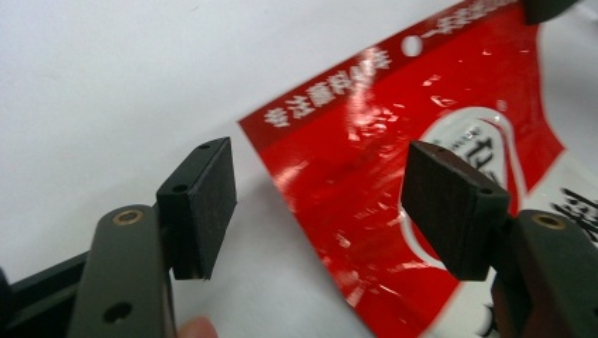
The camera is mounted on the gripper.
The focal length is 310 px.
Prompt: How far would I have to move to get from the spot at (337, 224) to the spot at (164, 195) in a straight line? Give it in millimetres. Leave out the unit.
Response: 70

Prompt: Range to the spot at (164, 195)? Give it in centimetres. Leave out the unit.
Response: 7.1

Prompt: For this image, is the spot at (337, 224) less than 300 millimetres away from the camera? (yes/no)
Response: Yes.

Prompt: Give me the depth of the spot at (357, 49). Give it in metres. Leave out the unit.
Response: 0.192

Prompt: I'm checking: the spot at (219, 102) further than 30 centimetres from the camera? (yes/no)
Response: No.

